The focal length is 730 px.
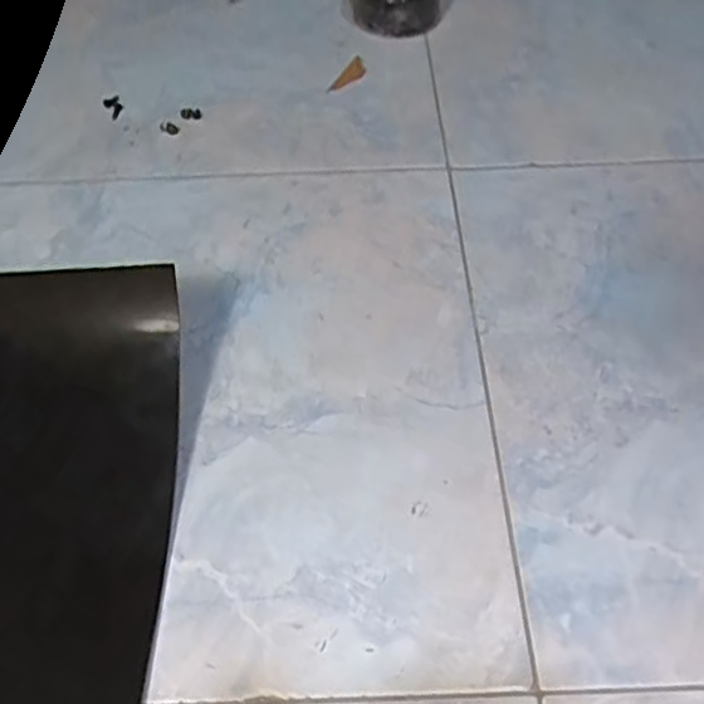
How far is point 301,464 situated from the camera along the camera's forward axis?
432 millimetres

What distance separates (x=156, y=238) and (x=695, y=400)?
1.282ft

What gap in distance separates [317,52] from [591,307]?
1.200ft

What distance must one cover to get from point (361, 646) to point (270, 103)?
0.470 meters

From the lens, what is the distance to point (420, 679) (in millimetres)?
360

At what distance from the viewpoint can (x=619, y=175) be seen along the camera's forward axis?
0.590 m

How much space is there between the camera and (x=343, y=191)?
0.581 meters

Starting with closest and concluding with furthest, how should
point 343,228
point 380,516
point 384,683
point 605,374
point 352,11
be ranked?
point 384,683
point 380,516
point 605,374
point 343,228
point 352,11

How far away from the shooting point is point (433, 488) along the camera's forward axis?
1.380 feet

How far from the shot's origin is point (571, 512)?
0.410 m

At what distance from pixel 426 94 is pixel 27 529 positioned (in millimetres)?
471

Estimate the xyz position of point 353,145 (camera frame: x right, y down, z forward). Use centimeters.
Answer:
(0.2, -17.3, 61.4)

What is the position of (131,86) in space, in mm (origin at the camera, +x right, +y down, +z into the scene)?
(-201, -243, 670)

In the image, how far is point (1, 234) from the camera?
0.555m

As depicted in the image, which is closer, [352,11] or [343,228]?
[343,228]

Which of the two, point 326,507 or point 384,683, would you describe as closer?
point 384,683

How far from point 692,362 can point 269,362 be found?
272 mm

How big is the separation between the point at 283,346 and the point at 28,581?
0.661ft

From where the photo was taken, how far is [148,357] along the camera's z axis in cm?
43.8

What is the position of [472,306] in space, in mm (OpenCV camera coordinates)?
(82, -31, 503)

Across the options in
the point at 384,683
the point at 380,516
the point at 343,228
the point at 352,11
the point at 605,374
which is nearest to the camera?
the point at 384,683

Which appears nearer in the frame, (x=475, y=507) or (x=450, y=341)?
(x=475, y=507)

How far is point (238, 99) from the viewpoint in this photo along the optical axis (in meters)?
0.652
